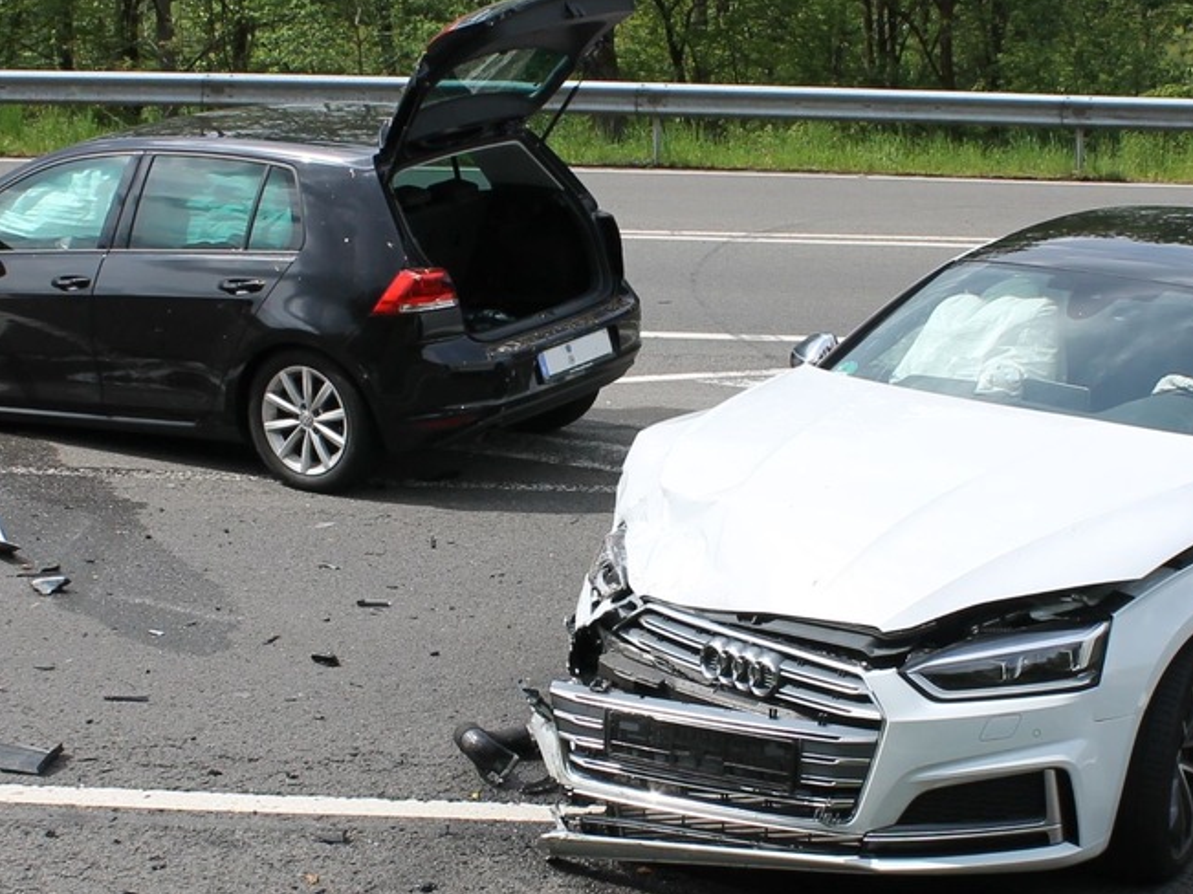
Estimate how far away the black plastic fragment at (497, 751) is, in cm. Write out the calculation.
Endpoints: (453, 742), (531, 742)
Actual size ≈ 22.3 cm
Size in pixels = 531 − 453 = 78 px
Focal length ≈ 2030 px
Distance = focal length × actual size / size in pixels = 2030 × 22.3 / 78 = 580.4 cm
